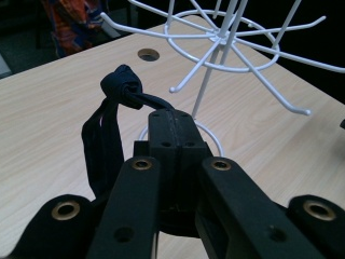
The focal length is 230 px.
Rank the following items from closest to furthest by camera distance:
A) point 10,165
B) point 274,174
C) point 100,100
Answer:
point 10,165, point 274,174, point 100,100

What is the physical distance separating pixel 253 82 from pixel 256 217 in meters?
0.511

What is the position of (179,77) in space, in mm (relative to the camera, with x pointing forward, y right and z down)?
(494, 13, -110)

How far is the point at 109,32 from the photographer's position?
1646 millimetres

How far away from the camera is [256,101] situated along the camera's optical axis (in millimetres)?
488

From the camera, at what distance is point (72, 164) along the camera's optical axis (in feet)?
1.068

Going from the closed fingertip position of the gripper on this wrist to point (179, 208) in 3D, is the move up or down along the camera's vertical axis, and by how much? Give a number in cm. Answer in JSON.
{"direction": "down", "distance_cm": 2.9}

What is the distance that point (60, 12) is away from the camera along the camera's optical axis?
0.921m

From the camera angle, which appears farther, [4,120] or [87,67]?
[87,67]

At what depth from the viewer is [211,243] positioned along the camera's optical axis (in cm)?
7.3

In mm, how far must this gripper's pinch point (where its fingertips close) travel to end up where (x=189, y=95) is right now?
359

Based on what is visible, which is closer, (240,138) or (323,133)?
(240,138)

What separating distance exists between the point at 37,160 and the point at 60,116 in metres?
0.085

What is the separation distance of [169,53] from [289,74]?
0.286 meters

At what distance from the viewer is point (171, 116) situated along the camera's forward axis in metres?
0.123

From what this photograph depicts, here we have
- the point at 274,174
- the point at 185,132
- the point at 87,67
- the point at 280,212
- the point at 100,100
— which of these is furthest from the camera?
the point at 87,67

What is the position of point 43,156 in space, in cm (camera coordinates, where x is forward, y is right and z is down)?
(32.4, -18.7, 3.8)

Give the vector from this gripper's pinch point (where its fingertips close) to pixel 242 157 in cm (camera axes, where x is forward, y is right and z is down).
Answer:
(28.2, 11.2, 4.3)

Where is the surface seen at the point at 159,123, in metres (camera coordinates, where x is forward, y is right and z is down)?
(0.111, -0.006, -0.003)

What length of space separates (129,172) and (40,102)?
1.247 ft

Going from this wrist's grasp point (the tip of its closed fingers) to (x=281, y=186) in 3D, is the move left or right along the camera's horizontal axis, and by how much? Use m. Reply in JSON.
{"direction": "right", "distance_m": 0.167}

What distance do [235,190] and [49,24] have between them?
1.904m

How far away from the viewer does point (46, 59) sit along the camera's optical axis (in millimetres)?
1385

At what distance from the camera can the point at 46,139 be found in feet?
1.119

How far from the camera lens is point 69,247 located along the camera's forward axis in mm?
48

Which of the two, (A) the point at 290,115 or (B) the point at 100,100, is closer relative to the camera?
(B) the point at 100,100

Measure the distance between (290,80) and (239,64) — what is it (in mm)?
119
